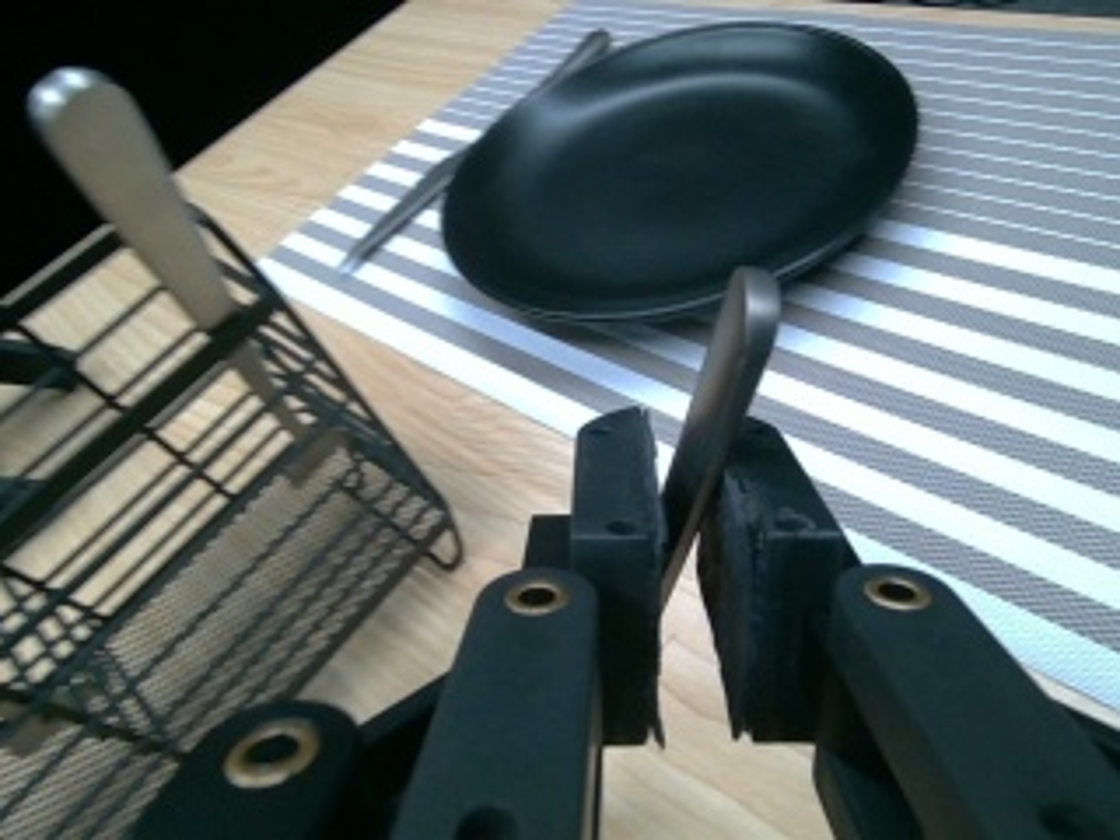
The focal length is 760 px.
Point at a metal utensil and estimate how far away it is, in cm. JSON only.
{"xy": [393, 222], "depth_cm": 40.2}
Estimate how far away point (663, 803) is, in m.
0.201
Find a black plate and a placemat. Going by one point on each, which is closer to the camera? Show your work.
Black plate: at (708, 159), depth: about 35.4 cm
Placemat: at (1037, 379), depth: about 24.7 cm
Depths: 24.7 < 35.4
Closer to the camera: placemat
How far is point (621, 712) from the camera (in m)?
0.080
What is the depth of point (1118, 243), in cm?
27.2
